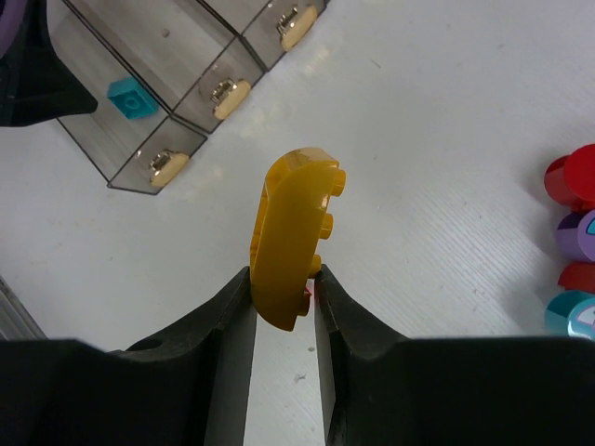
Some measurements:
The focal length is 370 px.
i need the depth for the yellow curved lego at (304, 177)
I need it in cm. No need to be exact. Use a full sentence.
Relative to the camera, the yellow curved lego at (304, 177) sits at a depth of 11 centimeters.

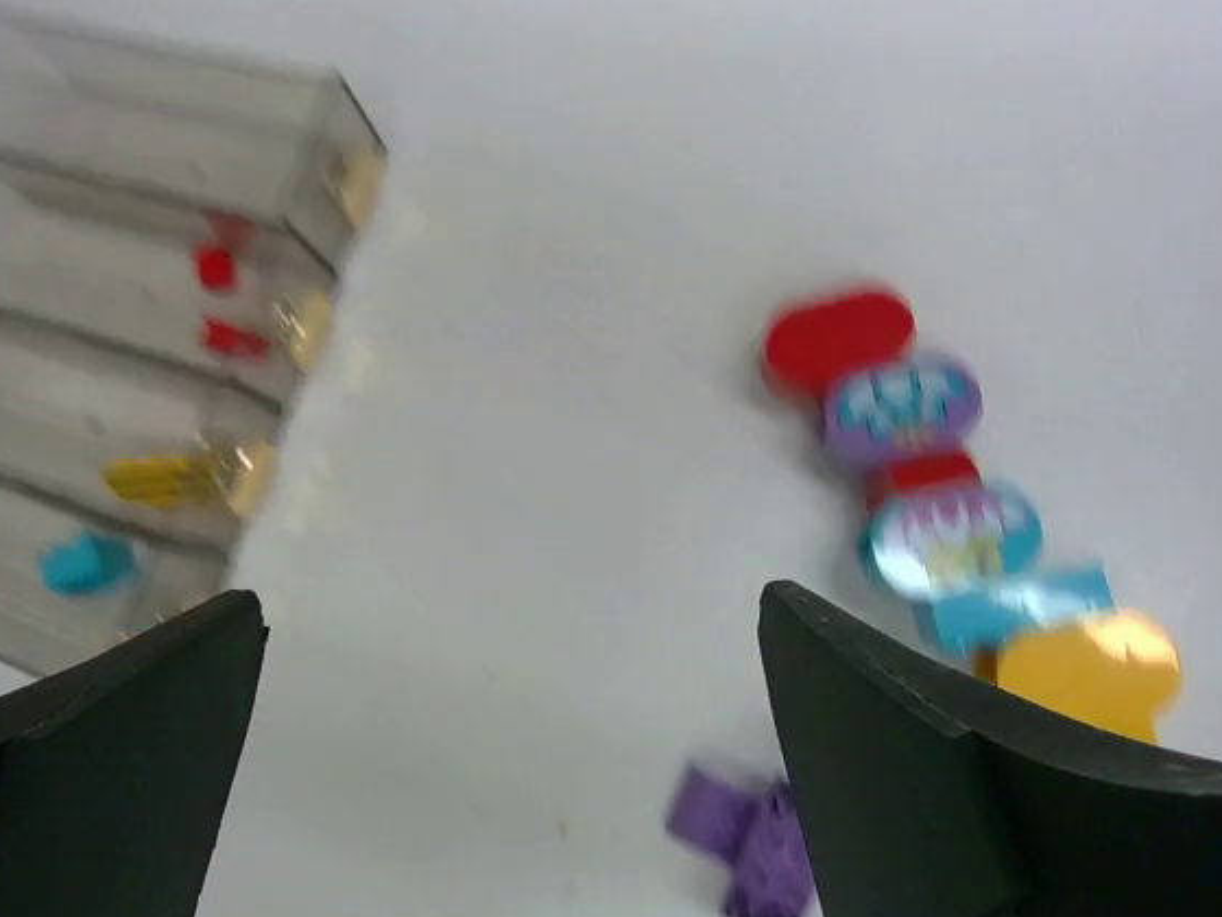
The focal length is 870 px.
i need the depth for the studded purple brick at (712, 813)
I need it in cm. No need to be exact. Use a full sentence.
Relative to the camera, the studded purple brick at (712, 813) sits at a depth of 38 centimeters.

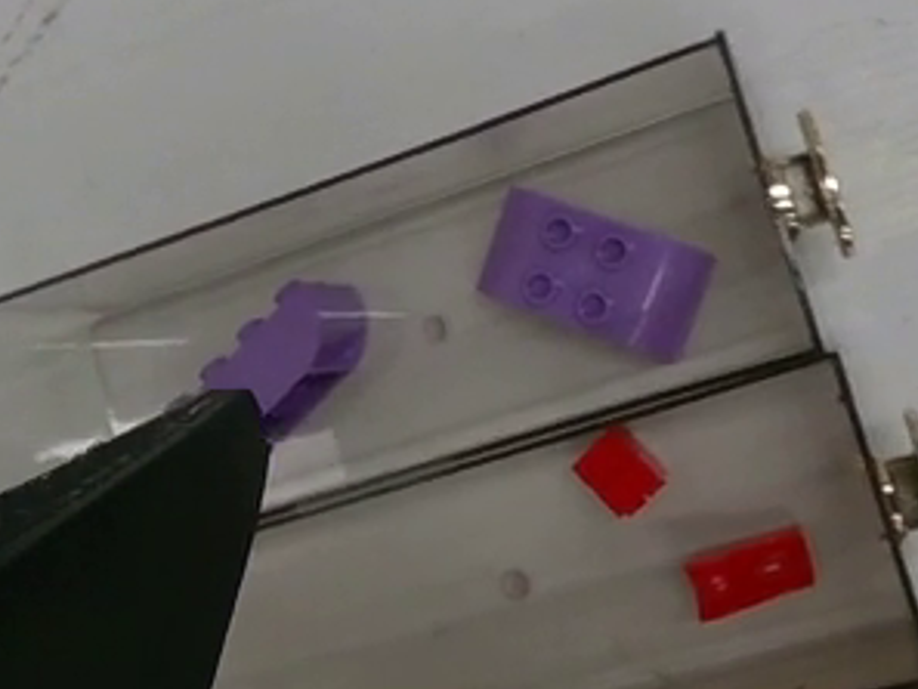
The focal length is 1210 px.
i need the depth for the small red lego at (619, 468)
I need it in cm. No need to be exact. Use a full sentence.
Relative to the camera, the small red lego at (619, 468) sits at a depth of 33 centimeters.

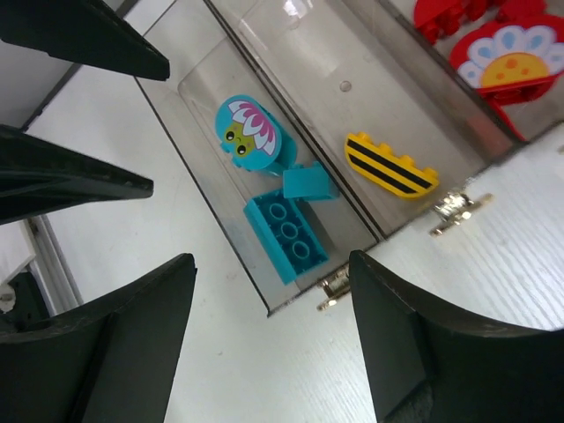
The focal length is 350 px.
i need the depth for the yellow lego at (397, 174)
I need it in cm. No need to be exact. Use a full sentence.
Relative to the camera, the yellow lego at (397, 174) sits at a depth of 21 centimeters.

